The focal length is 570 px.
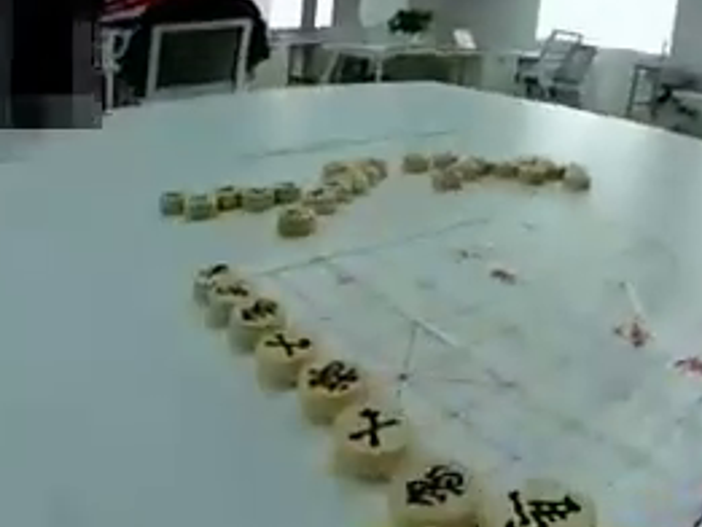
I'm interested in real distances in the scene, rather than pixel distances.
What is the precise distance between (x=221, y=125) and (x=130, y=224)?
41.4 cm

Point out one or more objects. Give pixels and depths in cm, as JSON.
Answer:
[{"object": "chessboard sheet", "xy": [547, 340], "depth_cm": 24.7}]

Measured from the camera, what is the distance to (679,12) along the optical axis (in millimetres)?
4139

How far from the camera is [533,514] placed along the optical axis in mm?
112

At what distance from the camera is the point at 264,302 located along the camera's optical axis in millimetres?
262

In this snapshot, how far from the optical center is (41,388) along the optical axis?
21.9 cm

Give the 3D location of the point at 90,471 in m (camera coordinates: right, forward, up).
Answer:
(-0.097, 0.176, -0.069)

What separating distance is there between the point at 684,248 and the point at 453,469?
0.289 meters

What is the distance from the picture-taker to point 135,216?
0.421 meters

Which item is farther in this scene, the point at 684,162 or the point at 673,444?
the point at 684,162

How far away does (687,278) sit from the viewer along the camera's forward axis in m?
0.303

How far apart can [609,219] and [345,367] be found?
28.8 cm

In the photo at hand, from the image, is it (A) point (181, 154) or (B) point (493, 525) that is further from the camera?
(A) point (181, 154)

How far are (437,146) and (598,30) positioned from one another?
5.266 m

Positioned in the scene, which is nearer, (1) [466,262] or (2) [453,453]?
(2) [453,453]

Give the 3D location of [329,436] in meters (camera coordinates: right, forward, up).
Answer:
(-0.009, 0.193, -0.060)

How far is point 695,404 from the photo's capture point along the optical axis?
7.55 inches

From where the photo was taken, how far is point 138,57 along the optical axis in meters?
2.215
